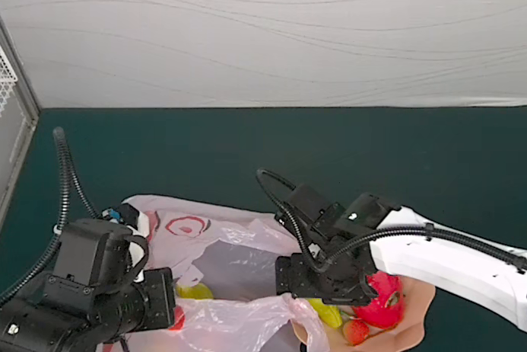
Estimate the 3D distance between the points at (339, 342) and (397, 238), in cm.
36.4
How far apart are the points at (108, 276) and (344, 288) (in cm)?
32.3
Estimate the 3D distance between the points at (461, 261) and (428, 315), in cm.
36.7
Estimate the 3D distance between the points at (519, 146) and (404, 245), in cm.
74.4
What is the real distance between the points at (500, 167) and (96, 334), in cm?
91.1
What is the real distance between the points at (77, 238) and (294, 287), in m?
0.340
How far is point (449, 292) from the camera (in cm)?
56.7
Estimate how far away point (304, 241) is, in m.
0.691
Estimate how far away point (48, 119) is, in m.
1.249
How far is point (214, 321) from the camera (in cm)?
71.7
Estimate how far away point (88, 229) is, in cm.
53.3
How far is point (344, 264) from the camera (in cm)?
63.3
